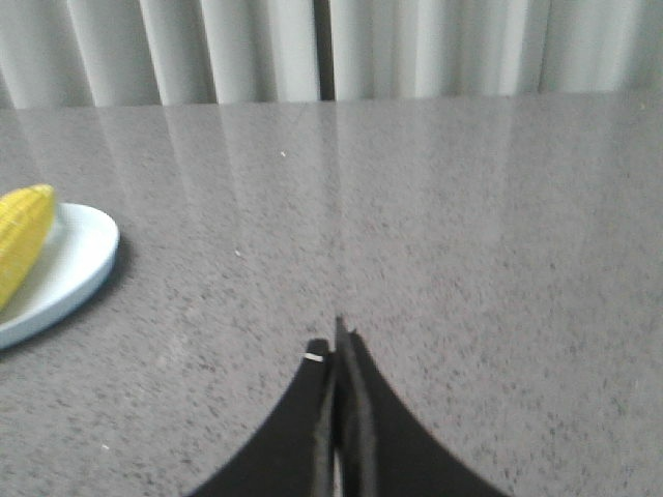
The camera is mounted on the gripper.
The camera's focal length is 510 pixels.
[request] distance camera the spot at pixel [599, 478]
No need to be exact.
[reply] Approximately 21 centimeters.
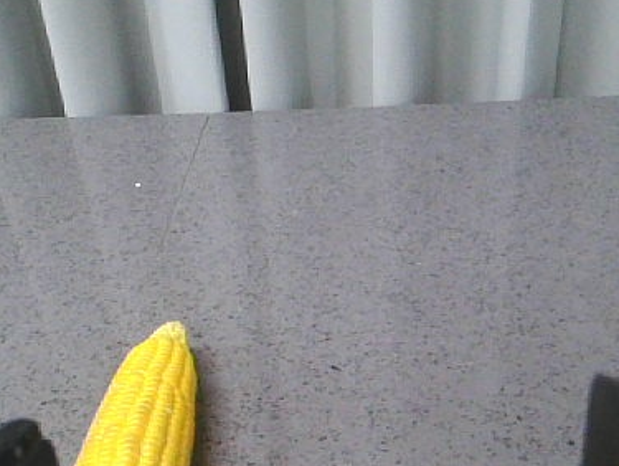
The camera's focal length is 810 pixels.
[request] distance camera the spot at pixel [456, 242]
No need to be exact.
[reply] Approximately 54 centimeters.
